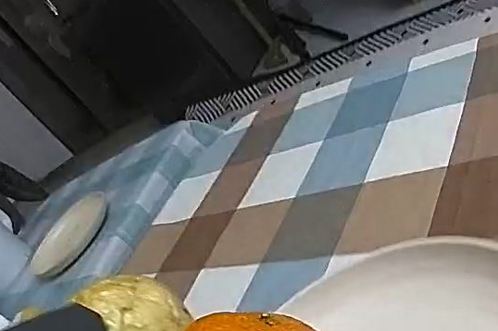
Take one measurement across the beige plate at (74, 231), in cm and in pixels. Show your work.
Physical span ≈ 19.7 cm
Edges: (37, 276), (104, 194)
Span in the image = √((104 - 37)² + (276 - 194)²) = 106 px
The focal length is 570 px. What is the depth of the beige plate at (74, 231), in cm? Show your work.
Distance = focal length × physical span / span in the image = 570 × 19.7 / 106 = 105.9 cm
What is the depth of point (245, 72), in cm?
226.0
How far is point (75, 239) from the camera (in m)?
0.977
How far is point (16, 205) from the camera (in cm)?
184.7
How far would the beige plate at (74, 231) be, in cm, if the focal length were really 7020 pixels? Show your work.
Distance = focal length × physical span / span in the image = 7020 × 19.7 / 106 = 1304.7 cm
